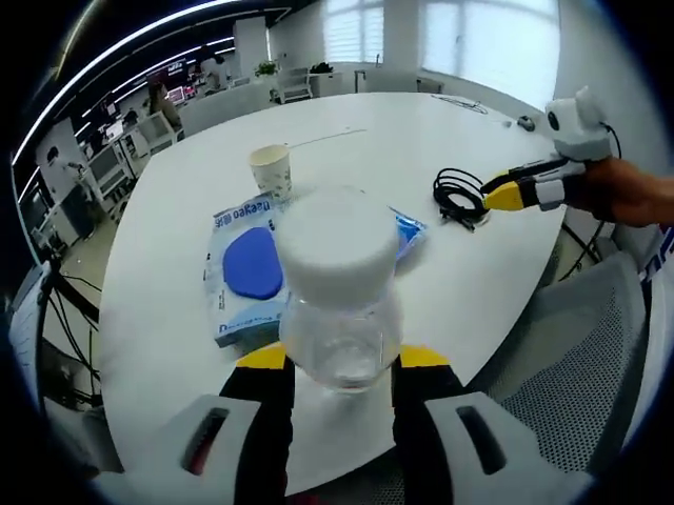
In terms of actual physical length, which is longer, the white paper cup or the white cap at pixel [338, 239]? white paper cup
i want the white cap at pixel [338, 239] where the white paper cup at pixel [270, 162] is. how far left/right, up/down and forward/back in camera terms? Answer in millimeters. 101 left / 120 up / 225 forward
